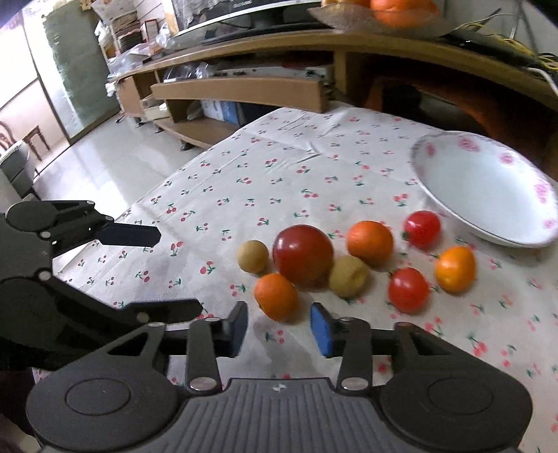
> Camera distance of the big red apple located at (302,256)?
168 mm
> Need depth of the yellow-orange fruit located at (455,268) from the camera.
147 mm
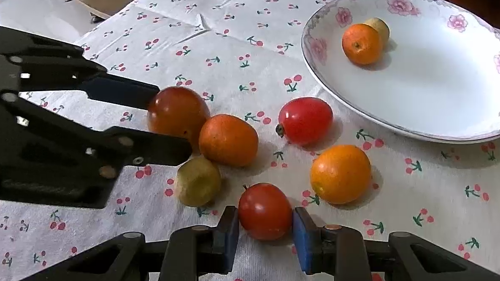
> Camera distance of the small red tomato located at (265,212)?
135 mm
> Need depth of the small yellow-brown fruit located at (198,181) from the camera.
171 mm
